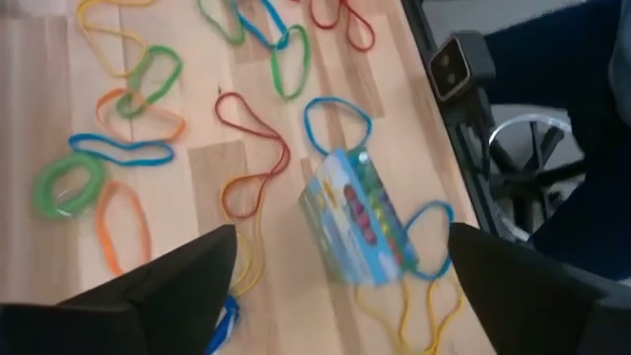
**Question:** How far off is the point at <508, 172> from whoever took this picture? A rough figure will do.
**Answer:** around 112 cm

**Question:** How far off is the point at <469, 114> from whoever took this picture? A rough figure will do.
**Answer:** around 28 cm

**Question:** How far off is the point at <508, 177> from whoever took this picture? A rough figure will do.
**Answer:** around 109 cm

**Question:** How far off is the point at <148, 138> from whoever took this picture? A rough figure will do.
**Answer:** around 26 cm

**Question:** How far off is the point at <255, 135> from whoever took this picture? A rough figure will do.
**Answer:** around 28 cm

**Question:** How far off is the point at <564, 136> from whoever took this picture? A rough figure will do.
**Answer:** around 120 cm

